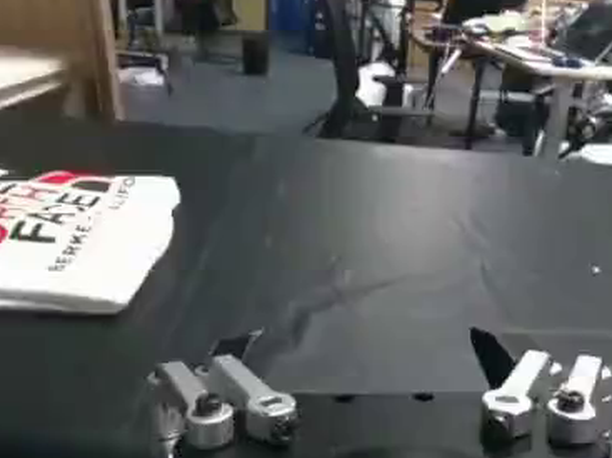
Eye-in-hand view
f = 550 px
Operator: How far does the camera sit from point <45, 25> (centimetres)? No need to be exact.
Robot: 158 centimetres
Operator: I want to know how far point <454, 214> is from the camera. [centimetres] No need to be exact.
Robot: 59 centimetres
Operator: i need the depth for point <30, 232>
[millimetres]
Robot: 445 millimetres
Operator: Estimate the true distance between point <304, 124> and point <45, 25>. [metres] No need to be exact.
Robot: 2.59 metres
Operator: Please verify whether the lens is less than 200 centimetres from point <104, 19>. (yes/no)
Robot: yes
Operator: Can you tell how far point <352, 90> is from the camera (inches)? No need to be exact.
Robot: 71 inches
